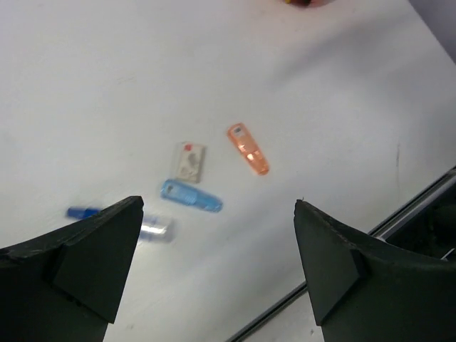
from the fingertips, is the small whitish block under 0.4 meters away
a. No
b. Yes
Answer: b
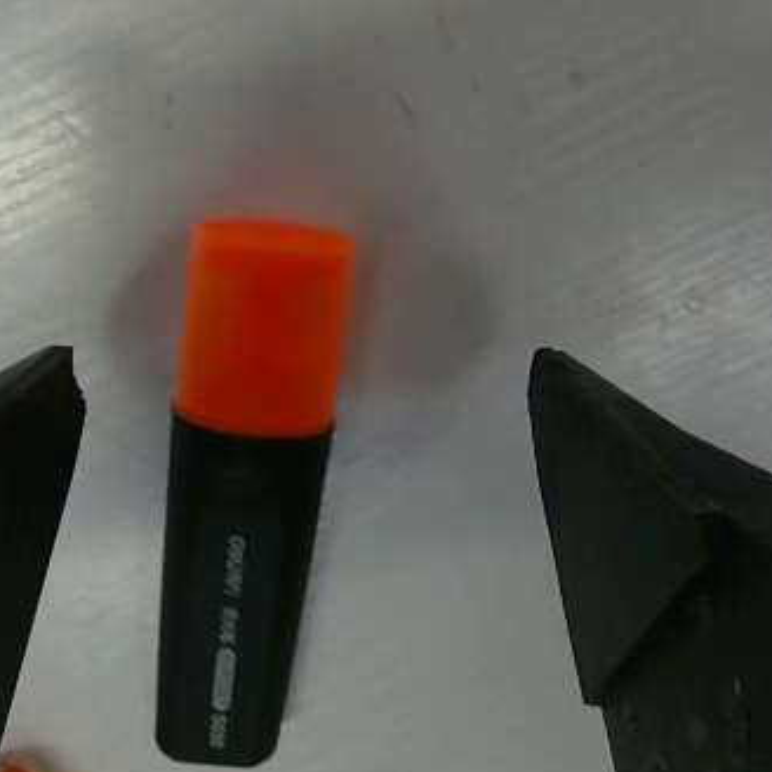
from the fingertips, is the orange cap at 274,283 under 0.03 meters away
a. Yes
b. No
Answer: a
